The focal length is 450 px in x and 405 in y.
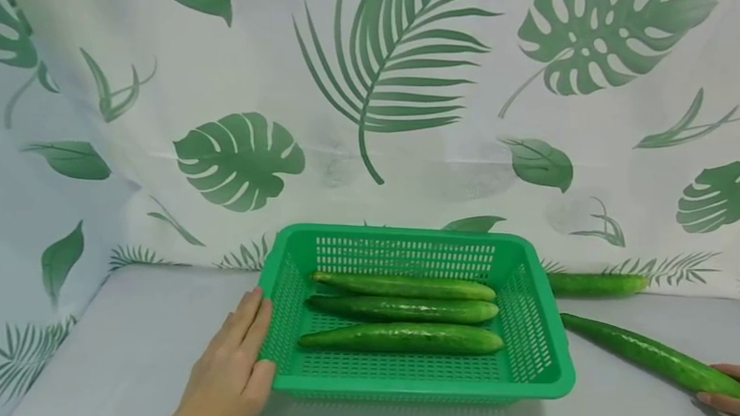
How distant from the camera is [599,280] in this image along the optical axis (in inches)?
25.36

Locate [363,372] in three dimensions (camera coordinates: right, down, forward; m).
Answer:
(-0.009, 0.227, 0.545)

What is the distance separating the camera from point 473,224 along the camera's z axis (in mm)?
611

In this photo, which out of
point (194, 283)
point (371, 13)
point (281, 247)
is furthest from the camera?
point (194, 283)

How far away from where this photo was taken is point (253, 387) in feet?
1.347

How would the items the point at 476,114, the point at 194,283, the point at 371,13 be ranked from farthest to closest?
1. the point at 194,283
2. the point at 476,114
3. the point at 371,13

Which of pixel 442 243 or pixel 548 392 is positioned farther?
pixel 442 243

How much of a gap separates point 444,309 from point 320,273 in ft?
0.598

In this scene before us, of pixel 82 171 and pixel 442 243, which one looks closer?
pixel 82 171

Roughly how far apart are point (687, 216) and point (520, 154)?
0.232 metres

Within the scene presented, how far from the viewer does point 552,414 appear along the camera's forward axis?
0.501 m

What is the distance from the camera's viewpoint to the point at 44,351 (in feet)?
1.814

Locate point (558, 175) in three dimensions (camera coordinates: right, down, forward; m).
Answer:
(0.223, -0.043, 0.531)

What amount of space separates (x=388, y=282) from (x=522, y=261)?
0.184m

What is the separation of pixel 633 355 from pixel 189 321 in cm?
59.0

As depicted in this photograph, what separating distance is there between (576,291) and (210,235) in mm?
513

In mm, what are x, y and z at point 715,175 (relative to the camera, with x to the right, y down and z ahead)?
(377, -41, 477)

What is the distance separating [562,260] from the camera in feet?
2.123

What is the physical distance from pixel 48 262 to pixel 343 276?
0.348m

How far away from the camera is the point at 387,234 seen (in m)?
0.614

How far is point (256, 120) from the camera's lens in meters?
0.521

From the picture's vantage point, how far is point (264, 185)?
0.582 metres

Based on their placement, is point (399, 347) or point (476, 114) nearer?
point (476, 114)
